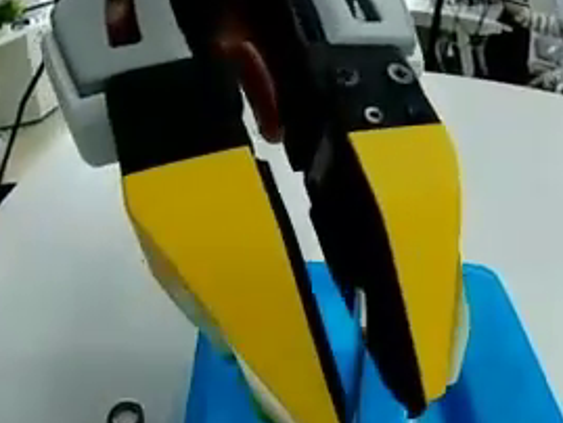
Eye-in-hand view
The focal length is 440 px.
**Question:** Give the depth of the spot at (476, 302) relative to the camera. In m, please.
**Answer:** Looks like 0.178 m.

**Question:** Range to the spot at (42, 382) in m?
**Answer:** The camera is 0.192 m from the spot at (42, 382).

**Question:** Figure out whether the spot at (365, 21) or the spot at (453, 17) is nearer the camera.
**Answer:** The spot at (365, 21) is in front.

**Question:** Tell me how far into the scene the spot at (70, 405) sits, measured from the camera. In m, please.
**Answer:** 0.181 m.

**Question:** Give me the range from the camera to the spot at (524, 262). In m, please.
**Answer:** Around 0.266 m.

